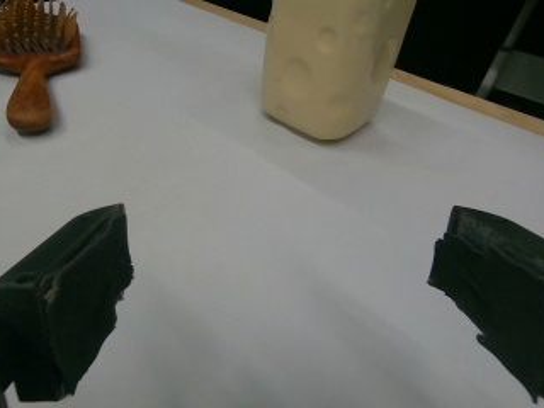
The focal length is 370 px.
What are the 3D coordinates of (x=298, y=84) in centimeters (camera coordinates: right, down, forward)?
(1.9, -8.8, 27.3)

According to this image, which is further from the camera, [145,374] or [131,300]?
[131,300]

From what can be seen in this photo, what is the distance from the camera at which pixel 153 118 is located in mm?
295

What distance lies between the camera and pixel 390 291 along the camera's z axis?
0.635 ft

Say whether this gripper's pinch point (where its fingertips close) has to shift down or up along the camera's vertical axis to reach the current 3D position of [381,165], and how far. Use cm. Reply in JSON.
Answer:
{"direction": "up", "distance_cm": 3.5}

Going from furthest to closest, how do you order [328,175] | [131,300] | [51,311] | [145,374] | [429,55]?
[429,55]
[328,175]
[131,300]
[145,374]
[51,311]

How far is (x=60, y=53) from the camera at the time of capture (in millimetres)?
328

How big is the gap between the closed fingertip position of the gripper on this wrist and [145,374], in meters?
0.086

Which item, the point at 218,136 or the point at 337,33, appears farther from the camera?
the point at 218,136

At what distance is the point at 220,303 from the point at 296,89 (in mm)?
173

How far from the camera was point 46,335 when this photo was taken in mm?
59

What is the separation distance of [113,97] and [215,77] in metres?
0.105

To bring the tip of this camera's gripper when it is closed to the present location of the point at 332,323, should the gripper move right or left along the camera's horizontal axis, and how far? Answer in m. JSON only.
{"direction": "right", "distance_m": 0.027}

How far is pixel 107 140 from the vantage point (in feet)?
0.861

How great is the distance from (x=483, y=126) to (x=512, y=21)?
1382mm

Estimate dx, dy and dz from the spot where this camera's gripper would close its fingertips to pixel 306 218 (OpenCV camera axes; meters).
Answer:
(0.020, 0.002, 0.115)

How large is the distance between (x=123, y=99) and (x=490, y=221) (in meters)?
0.305

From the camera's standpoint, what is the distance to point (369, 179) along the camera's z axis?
10.54 inches

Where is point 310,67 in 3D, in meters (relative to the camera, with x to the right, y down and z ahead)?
(0.026, -0.096, 0.261)

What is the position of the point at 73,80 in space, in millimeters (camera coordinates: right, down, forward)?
(-183, -114, 328)

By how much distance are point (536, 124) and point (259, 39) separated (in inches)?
12.52

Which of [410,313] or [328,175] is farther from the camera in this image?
[328,175]

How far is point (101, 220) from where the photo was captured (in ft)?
0.251

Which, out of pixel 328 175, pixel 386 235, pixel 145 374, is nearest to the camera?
pixel 145 374

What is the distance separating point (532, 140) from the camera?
0.350 m

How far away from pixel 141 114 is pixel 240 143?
0.088 m

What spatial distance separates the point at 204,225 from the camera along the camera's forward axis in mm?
212
